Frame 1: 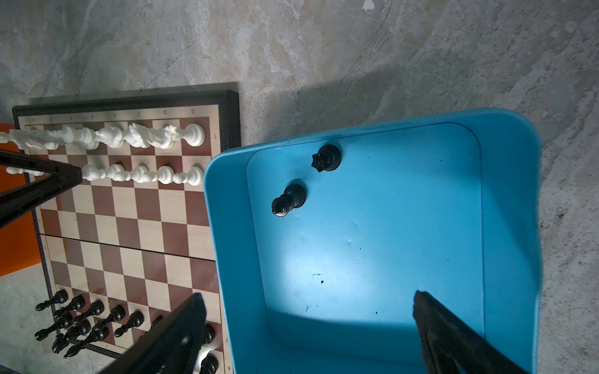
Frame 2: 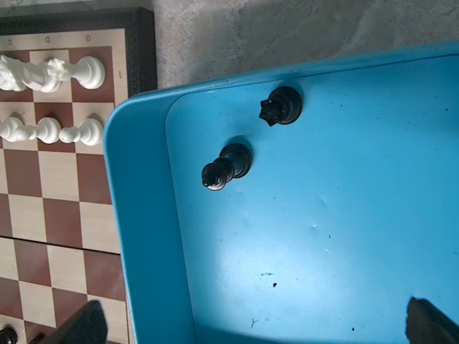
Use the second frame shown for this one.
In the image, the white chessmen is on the left.
